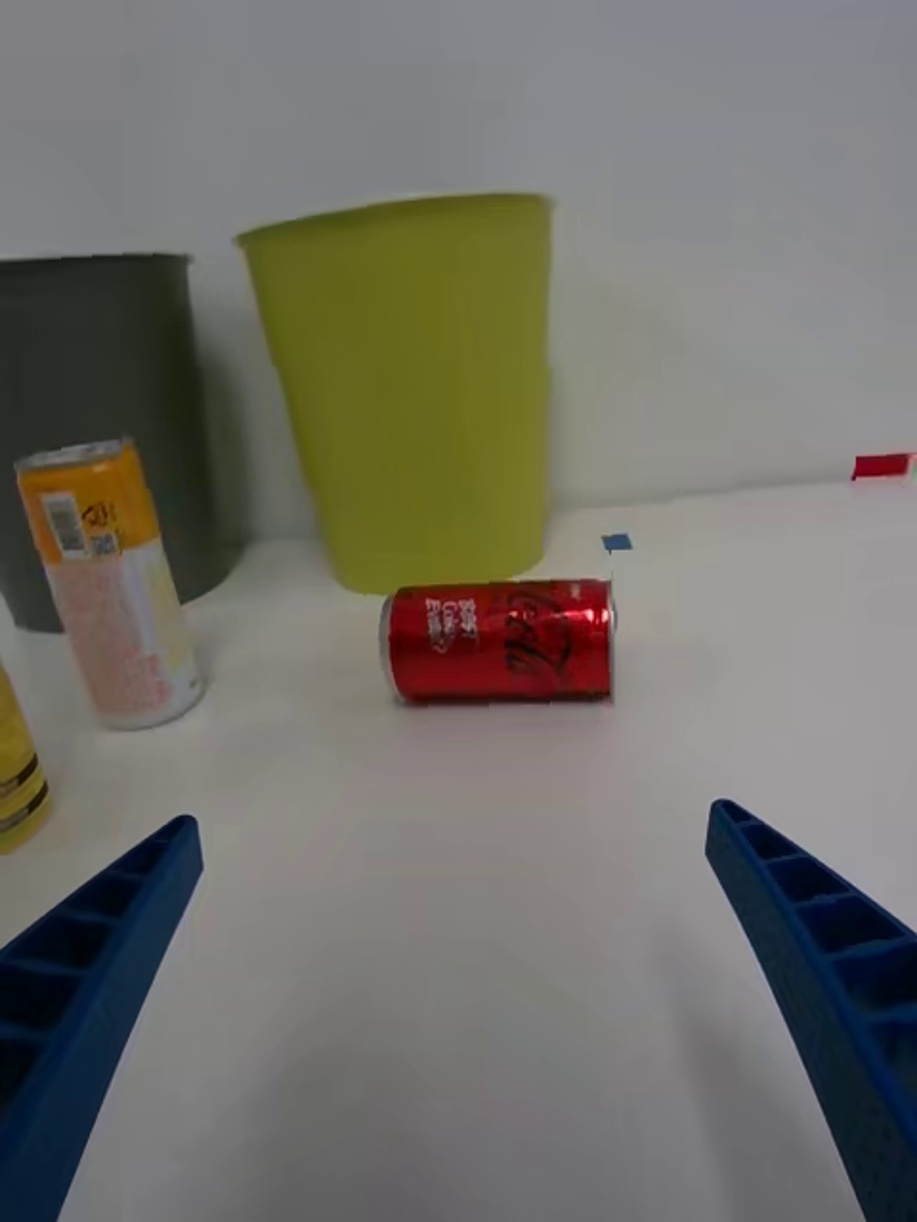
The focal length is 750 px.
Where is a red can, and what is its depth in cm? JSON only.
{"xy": [501, 638], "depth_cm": 32.7}
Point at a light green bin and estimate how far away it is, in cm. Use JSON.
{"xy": [411, 384], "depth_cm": 43.4}
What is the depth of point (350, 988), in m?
0.21
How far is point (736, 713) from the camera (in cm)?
32.2
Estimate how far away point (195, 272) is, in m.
0.58
